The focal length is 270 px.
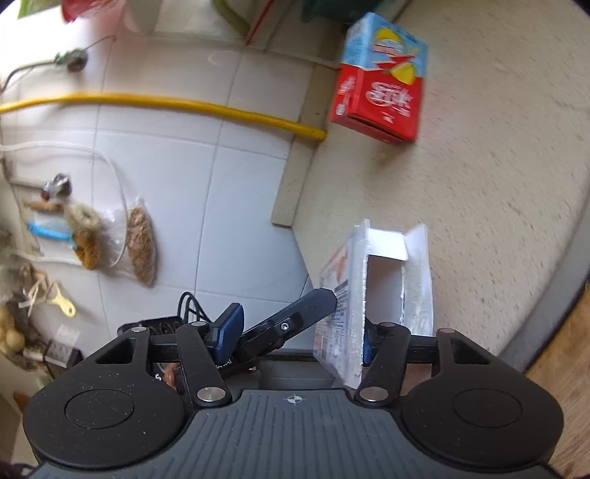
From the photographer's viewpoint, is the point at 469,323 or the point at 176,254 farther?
the point at 176,254

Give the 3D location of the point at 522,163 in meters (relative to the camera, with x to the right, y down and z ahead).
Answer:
(0.120, -0.045, 0.104)

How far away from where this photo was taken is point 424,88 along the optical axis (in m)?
0.188

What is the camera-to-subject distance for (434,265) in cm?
16.7

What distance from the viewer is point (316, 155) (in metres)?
0.447

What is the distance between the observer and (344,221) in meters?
0.312

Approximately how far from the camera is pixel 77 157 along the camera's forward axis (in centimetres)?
38.7

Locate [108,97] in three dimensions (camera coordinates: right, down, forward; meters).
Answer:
(-0.320, -0.259, 0.343)

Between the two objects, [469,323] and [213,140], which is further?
[213,140]

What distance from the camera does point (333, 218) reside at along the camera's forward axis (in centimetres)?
34.2

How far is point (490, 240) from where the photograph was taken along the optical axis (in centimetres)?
12.4

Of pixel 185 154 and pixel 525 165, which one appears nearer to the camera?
pixel 525 165

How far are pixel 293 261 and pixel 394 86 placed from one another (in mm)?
446

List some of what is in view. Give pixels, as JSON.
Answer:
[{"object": "box", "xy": [357, 280]}]

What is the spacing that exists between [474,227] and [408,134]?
98 millimetres

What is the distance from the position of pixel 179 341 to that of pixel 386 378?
6.3 centimetres

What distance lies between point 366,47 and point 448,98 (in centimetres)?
7.3

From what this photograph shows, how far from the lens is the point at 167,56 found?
34.2 centimetres
